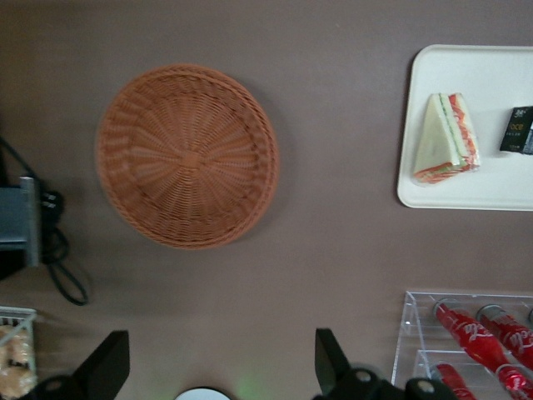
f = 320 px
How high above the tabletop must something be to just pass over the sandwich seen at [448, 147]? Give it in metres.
It reaches 0.094 meters.
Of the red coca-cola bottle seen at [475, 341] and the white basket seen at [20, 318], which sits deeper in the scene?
the white basket
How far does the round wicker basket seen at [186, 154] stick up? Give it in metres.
Its top is 0.052 meters up.
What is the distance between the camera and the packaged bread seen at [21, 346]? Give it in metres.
Its depth is about 0.642 meters.
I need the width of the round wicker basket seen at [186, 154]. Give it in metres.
My estimate is 0.291 meters.
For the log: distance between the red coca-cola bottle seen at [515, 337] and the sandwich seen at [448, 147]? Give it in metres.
That's roughly 0.337 meters.
